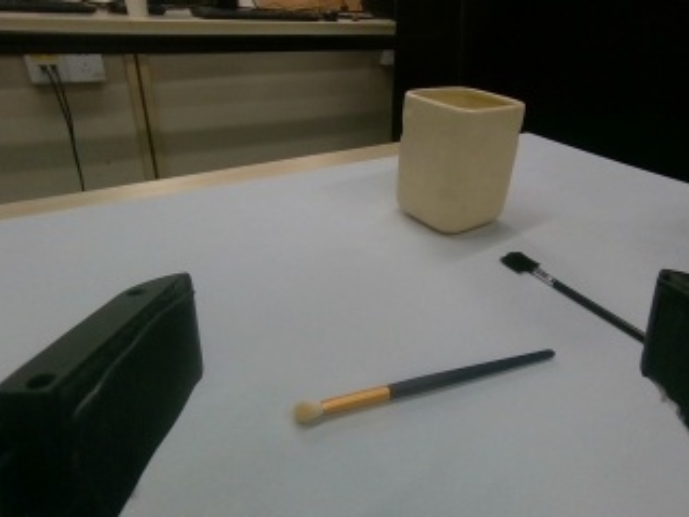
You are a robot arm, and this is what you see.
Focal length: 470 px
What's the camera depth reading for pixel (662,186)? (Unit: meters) 0.54
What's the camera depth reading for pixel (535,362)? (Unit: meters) 0.27
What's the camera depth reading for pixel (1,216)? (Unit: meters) 0.46
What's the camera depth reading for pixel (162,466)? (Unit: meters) 0.21
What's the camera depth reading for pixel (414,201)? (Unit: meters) 0.42
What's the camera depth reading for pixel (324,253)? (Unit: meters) 0.37
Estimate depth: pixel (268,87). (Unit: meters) 1.59
